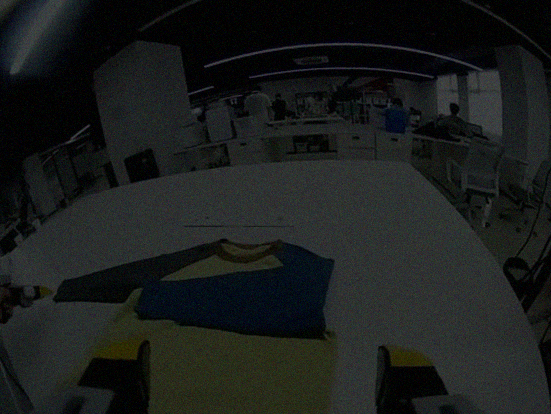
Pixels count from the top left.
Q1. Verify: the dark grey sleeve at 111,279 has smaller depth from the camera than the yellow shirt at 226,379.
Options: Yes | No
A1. No

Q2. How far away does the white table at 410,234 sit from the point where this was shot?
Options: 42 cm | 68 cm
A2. 42 cm

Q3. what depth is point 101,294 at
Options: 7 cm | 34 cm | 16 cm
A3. 34 cm

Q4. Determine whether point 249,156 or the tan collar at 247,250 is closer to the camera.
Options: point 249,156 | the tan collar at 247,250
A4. the tan collar at 247,250

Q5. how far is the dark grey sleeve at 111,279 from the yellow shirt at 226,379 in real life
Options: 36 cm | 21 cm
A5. 36 cm

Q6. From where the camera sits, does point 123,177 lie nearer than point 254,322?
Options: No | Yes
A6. No

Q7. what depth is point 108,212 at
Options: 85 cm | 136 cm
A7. 85 cm

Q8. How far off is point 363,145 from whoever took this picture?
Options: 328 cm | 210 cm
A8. 210 cm

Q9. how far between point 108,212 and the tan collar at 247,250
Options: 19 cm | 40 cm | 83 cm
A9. 83 cm

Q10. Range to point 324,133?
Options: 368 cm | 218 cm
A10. 218 cm

